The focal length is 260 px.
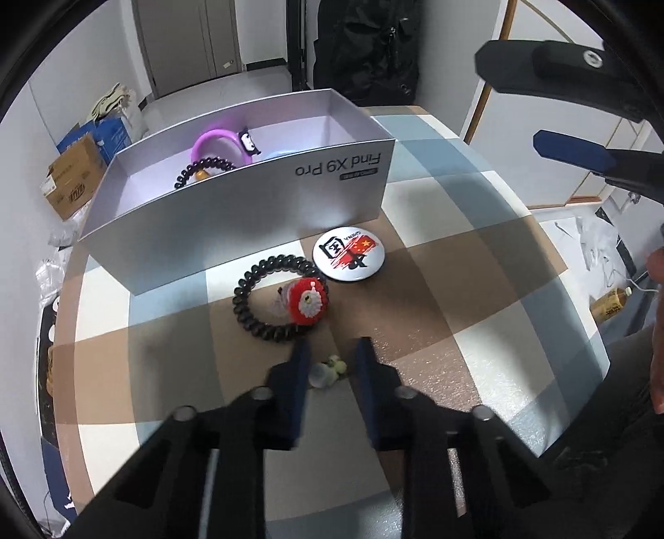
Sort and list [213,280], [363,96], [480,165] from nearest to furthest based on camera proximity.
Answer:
[213,280], [480,165], [363,96]

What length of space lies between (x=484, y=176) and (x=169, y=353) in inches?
11.45

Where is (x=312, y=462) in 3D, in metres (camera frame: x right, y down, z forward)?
(-0.009, 0.083, 0.097)

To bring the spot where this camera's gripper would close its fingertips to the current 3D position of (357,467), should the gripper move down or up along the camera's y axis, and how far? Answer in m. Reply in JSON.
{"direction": "down", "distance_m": 0.051}

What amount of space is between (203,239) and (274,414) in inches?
3.93

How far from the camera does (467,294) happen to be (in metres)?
0.141

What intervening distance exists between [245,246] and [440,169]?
0.180m

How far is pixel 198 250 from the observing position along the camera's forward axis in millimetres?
130

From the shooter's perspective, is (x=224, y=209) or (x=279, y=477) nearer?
(x=279, y=477)

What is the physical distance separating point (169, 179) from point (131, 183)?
34 mm

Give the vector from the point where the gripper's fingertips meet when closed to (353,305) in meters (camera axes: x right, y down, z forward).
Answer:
(0.012, -0.022, 0.006)

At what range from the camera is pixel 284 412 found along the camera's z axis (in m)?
0.071

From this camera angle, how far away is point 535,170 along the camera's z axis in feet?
1.515

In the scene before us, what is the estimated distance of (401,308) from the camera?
136 mm

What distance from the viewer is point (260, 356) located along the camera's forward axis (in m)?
0.122

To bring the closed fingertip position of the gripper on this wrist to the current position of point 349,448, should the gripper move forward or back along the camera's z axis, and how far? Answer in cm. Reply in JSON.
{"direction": "back", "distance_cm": 3.0}

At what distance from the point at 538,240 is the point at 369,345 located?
183 millimetres

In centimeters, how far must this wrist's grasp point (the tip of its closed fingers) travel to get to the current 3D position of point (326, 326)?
1.2

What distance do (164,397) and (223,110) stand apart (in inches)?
7.51

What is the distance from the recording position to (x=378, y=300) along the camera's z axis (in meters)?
0.139

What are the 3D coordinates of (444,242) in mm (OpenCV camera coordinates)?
(76, -28, 160)

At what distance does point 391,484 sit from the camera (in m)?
0.091

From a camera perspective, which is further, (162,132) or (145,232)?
(162,132)

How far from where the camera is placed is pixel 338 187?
13.3 cm

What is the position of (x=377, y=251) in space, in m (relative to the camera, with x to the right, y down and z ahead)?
(0.027, -0.018, 0.147)

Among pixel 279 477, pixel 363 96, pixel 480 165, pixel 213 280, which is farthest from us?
pixel 363 96

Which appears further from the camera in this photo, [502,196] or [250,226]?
[502,196]
